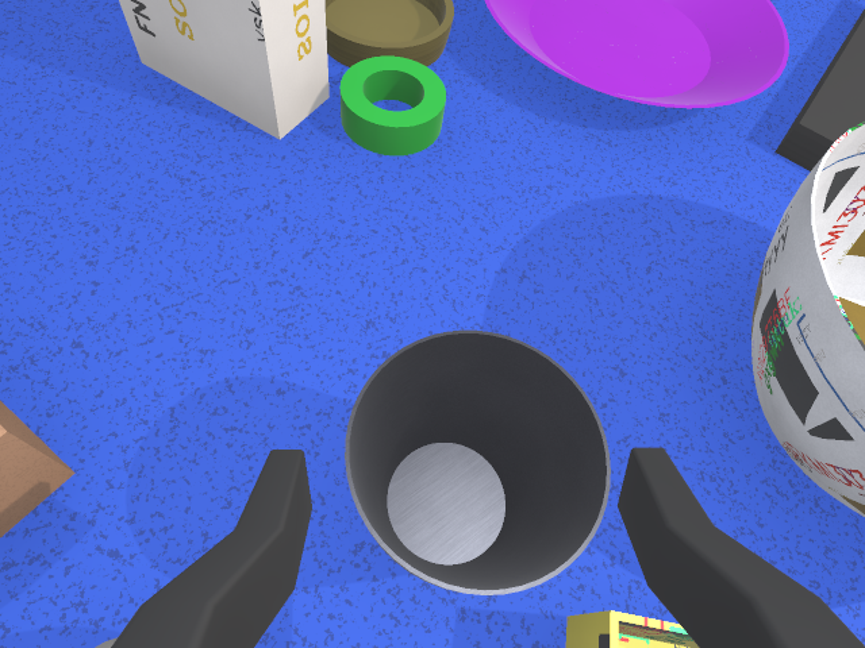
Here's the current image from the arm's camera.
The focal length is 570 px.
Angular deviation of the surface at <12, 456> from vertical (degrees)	0
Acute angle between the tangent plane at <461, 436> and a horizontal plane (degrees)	75
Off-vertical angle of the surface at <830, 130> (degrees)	89
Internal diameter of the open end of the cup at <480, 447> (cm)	7.0
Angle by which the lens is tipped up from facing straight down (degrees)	30
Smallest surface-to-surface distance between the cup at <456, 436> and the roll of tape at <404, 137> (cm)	14.8
